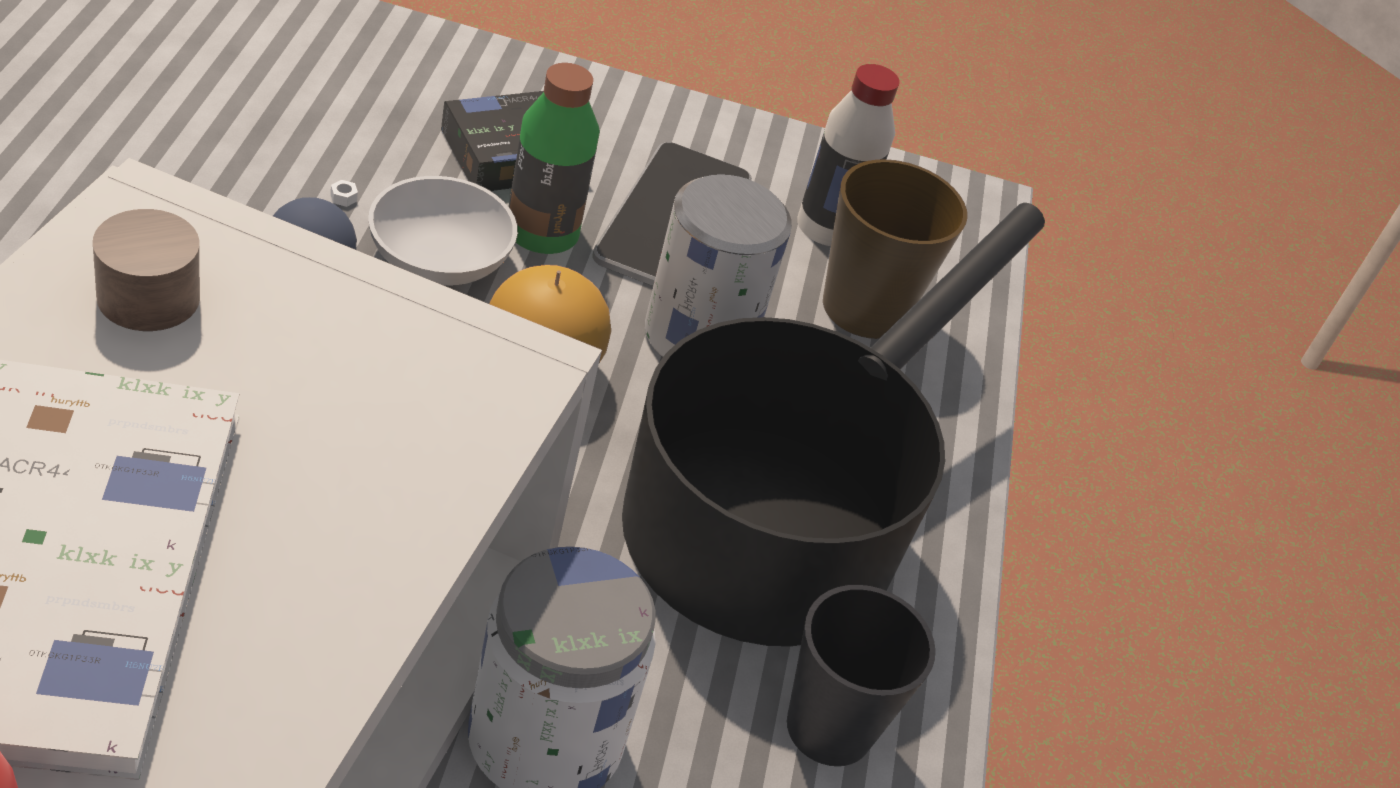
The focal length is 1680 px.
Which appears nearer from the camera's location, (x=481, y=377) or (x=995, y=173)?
(x=481, y=377)

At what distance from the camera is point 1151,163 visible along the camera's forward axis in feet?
9.856

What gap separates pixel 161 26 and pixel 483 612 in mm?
576

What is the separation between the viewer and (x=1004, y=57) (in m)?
3.156

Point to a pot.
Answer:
(791, 458)

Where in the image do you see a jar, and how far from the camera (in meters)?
[561, 670], 0.759 meters

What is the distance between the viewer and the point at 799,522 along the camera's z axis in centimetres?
100.0

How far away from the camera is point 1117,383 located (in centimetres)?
255.8

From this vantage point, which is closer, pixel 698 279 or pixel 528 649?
pixel 528 649

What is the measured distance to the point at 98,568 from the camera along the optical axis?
0.658 meters

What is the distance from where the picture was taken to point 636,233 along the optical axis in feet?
3.775

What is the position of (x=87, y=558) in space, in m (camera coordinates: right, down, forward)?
(-0.241, 0.065, 0.660)

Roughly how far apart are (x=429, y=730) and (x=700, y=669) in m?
0.159

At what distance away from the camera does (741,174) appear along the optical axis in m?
1.222

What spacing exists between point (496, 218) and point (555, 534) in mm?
289

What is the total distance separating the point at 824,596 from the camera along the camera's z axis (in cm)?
86.2

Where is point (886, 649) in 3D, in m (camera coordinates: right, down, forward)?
(0.099, 0.135, 0.887)

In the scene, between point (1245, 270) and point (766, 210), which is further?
point (1245, 270)

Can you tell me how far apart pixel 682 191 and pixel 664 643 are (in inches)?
11.13
